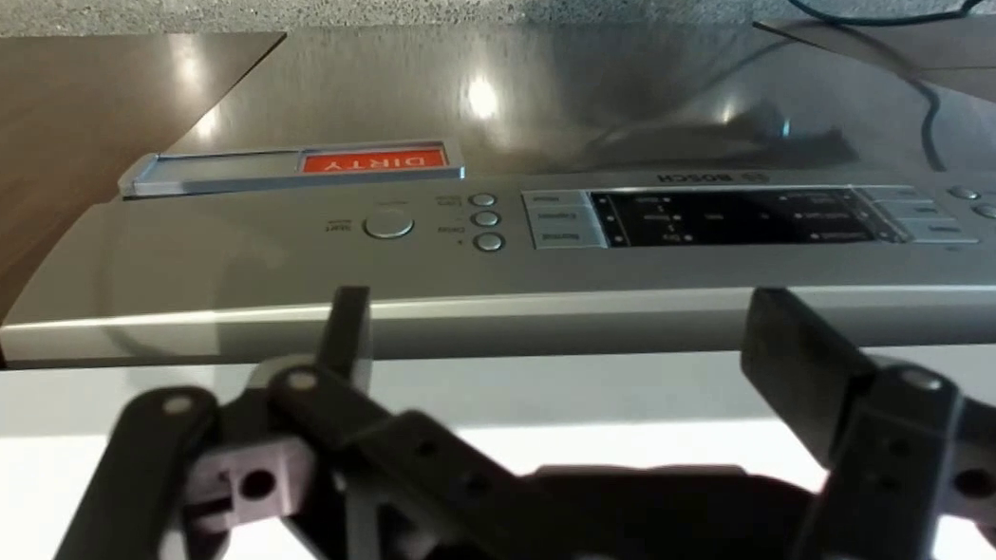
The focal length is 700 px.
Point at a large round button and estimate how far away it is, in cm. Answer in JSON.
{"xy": [388, 224], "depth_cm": 29.4}
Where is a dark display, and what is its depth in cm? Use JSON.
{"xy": [732, 218], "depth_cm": 29.5}
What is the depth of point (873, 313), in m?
0.262
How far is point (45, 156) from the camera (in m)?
0.455
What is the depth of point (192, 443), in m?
0.099
